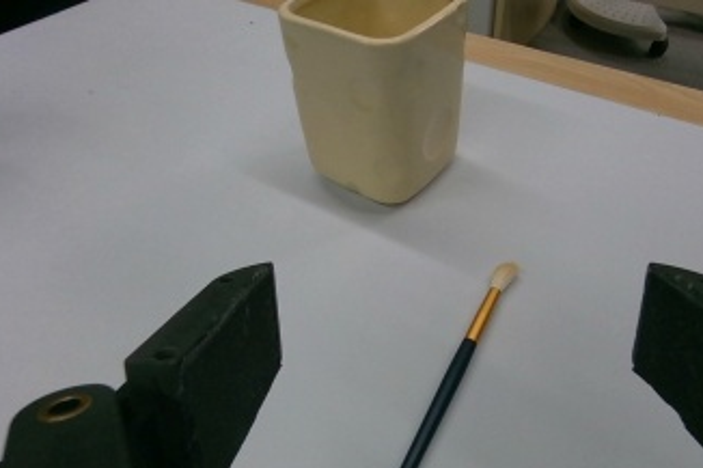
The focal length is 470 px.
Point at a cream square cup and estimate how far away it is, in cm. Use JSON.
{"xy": [376, 98], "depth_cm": 23.3}
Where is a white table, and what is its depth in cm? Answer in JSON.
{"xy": [121, 195], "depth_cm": 30.9}
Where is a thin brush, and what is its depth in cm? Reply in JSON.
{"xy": [449, 393], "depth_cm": 21.2}
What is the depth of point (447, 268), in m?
0.26
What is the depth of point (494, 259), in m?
0.27
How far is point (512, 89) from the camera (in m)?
0.39
